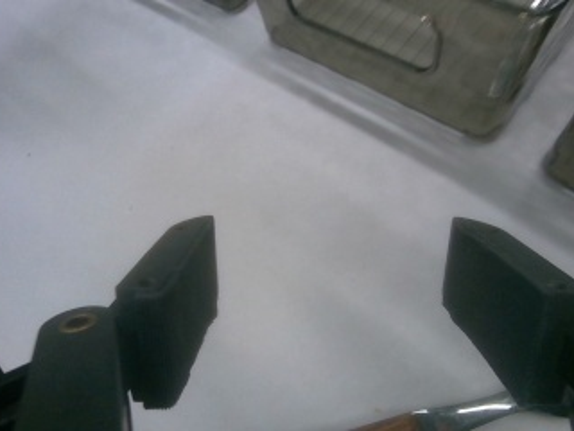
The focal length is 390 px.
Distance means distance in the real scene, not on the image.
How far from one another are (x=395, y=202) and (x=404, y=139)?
0.04m

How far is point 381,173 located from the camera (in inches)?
7.67

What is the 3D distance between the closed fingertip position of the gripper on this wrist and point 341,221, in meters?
0.08

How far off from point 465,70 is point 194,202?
14.5cm

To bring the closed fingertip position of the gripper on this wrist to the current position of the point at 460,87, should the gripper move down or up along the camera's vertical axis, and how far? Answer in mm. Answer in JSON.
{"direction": "up", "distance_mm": 61}

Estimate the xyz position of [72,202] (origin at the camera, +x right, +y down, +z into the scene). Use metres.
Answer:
(-0.127, -0.008, 0.233)

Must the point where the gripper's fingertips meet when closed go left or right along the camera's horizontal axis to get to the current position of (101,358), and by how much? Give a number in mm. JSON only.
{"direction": "left", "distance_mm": 37}

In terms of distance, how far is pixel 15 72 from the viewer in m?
0.29

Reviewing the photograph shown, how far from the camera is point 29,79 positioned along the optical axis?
28.7cm

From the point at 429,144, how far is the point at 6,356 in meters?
0.24

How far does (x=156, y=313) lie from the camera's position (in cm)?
6.2

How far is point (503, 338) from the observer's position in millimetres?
76

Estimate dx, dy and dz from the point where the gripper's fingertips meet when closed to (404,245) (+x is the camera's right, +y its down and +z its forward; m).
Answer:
(0.043, 0.007, 0.066)

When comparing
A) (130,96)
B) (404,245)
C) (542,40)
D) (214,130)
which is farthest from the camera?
(130,96)

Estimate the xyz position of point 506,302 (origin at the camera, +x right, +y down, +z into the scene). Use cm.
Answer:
(4.3, 1.7, 7.5)

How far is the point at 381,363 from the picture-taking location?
0.530 ft

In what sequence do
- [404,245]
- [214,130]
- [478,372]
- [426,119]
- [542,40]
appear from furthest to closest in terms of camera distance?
[214,130], [426,119], [404,245], [478,372], [542,40]

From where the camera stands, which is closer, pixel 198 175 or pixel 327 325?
pixel 327 325

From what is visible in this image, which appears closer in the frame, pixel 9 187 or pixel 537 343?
pixel 537 343

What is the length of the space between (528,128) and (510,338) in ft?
0.49

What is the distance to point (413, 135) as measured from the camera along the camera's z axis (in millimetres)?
199

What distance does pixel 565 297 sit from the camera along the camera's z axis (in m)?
0.07

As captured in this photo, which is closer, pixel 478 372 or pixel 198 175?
pixel 478 372

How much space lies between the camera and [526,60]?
13.8 cm

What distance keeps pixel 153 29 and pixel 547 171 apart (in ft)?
0.86

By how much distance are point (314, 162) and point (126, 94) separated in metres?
0.14

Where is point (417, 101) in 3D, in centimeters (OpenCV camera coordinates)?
(6.5, -5.7, 19.3)
